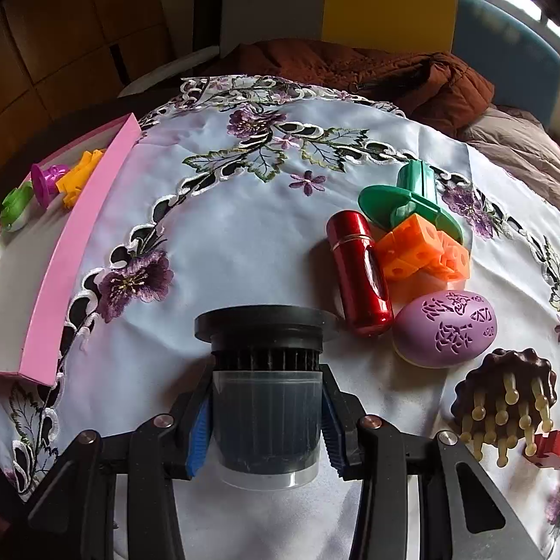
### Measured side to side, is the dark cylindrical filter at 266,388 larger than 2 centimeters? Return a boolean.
True

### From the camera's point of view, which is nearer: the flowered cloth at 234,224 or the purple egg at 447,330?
The purple egg.

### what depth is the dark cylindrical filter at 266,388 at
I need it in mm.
Roughly 82 millimeters.

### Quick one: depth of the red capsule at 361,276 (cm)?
Roughly 12.6 centimeters.

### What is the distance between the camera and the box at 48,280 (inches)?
Roughly 4.8 inches.

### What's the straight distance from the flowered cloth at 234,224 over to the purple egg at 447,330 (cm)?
Roughly 14.0 centimeters.

